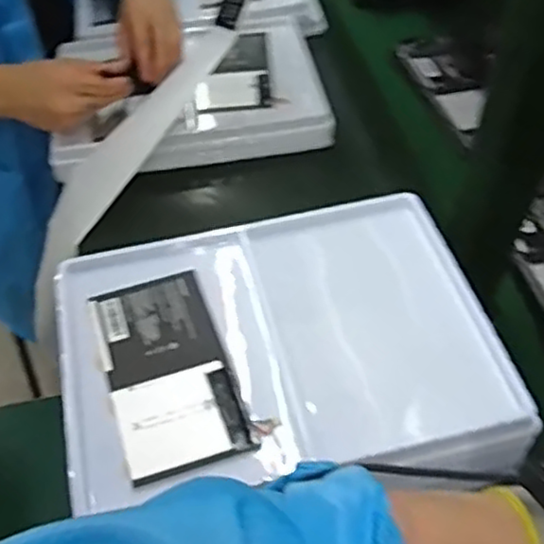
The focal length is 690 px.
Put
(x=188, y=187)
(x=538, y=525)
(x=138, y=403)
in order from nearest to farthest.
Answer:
(x=538, y=525) → (x=138, y=403) → (x=188, y=187)

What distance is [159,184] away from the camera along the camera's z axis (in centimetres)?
81.6

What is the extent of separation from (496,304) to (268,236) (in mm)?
225

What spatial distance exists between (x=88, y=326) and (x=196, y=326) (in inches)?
3.37

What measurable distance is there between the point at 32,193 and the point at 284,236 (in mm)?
483

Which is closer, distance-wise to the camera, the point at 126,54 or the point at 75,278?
the point at 75,278

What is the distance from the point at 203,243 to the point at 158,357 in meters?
0.118

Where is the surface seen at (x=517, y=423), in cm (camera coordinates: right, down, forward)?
(17.1, 10.6, 48.4)

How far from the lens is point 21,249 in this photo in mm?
1019

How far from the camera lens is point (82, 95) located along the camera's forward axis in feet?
2.523

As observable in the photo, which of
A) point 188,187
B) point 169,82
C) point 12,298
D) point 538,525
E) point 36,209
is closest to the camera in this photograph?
point 538,525

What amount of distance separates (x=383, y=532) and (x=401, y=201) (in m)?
0.349

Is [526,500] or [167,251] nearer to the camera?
[526,500]

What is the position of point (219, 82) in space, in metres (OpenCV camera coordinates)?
(-0.063, -0.227, 0.848)

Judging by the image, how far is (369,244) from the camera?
1.964ft

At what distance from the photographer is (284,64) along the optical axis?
891 millimetres

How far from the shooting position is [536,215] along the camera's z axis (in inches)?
28.64

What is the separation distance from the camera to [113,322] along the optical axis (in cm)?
54.7

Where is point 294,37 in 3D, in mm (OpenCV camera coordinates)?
(29, -311, 943)

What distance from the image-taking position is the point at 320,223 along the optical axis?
0.609m

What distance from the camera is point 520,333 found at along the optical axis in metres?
0.626

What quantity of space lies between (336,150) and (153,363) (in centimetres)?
42.4

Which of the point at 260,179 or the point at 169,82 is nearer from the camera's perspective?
the point at 169,82
